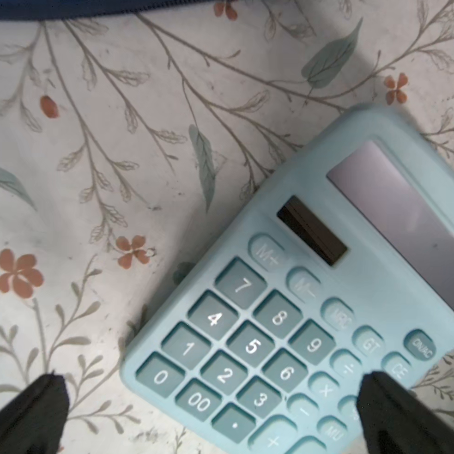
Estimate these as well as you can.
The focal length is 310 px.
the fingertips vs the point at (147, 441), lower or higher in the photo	higher
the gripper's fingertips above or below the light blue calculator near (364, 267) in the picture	below
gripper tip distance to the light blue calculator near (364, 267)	0.07 metres
